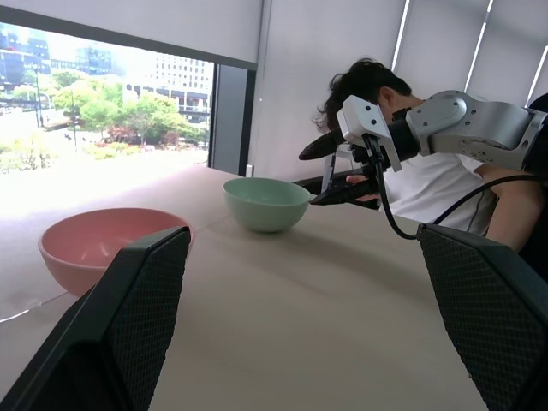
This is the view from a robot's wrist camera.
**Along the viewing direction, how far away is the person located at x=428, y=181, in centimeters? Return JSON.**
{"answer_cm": 89.6}

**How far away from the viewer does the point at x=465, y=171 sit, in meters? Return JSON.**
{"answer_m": 0.862}

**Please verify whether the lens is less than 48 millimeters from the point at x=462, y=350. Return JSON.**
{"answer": false}

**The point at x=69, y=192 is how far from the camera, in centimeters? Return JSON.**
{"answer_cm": 57.7}

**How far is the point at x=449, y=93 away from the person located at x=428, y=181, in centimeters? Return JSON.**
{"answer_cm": 58.9}

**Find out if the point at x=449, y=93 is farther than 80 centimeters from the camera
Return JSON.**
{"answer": false}

